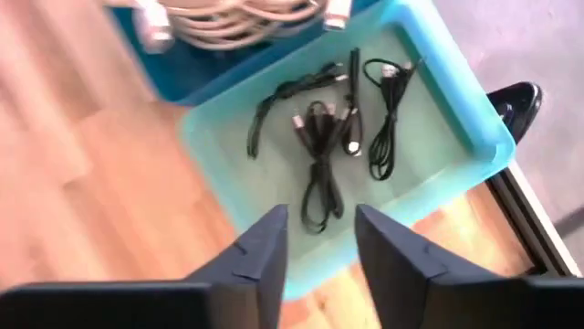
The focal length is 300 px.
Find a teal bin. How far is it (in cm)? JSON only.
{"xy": [454, 145], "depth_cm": 33.0}
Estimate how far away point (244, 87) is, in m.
0.28
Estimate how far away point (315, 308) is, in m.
0.33
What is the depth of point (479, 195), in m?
0.34
